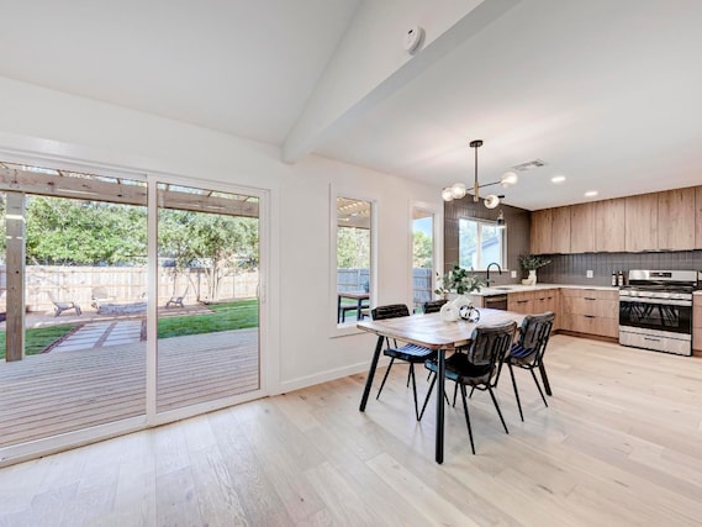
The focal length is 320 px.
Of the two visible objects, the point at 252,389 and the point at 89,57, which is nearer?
the point at 89,57

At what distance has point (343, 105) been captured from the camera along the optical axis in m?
2.12

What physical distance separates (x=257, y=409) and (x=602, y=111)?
3.68m

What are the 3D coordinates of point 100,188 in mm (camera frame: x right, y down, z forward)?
(-1883, -567, 2458)

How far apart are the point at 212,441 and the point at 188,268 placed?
140 centimetres

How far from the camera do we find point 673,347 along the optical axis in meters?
4.28

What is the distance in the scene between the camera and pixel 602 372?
3657 millimetres

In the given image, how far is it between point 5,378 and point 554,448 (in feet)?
14.0

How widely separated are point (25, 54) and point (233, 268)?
188 cm

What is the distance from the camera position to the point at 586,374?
3.59 metres

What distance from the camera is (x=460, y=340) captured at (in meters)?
2.19

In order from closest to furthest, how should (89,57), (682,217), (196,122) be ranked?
(89,57) → (196,122) → (682,217)

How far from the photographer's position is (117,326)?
2.65 metres

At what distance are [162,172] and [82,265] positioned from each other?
91cm

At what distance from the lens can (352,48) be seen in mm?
2053

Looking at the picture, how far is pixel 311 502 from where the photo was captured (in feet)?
5.71

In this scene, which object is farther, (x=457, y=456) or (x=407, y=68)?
(x=457, y=456)

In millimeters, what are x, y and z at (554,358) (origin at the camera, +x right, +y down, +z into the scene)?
(2677, 1246, 4179)

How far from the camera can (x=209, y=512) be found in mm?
1693

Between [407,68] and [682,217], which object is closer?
[407,68]

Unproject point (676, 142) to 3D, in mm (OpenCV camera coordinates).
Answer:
(3060, -1135, 2966)

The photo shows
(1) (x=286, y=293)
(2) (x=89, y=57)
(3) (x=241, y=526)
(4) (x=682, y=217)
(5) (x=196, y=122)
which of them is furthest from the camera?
(4) (x=682, y=217)

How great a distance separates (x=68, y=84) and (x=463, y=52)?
2.51 meters
